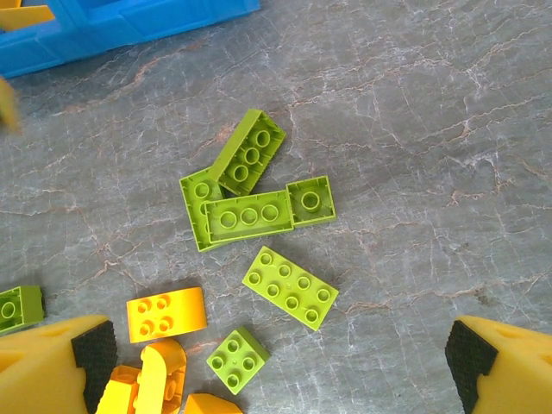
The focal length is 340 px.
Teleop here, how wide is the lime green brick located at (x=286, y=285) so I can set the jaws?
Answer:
3.1 cm
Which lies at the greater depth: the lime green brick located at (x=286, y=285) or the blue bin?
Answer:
The blue bin
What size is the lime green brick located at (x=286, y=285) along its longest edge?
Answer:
6.3 cm
